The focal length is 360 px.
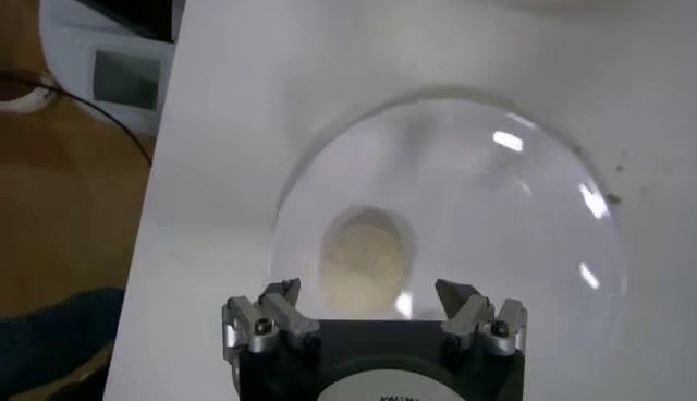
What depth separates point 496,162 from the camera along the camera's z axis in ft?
1.08

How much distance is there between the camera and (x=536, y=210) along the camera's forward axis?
1.092ft

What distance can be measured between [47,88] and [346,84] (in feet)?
3.15

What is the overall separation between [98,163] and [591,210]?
4.367 ft

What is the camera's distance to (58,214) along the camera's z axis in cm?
114.6

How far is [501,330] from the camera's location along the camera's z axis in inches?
5.82

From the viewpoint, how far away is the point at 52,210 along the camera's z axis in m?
1.15

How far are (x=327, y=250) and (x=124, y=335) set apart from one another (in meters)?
0.22

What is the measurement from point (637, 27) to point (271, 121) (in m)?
0.36

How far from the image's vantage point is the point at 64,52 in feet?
2.87

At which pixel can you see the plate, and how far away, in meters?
(545, 153), 0.322 meters

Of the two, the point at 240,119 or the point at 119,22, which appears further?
the point at 119,22

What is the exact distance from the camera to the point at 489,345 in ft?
0.48

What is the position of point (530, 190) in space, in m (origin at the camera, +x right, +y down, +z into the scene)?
(0.166, -0.011, 0.331)

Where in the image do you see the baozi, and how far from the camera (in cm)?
[365, 253], 33.8 cm

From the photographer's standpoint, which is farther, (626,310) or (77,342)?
(77,342)

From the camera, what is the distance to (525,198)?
1.093 feet

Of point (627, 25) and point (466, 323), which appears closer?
point (466, 323)

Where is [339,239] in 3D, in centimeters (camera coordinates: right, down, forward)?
(-1.3, 3.5, 33.7)
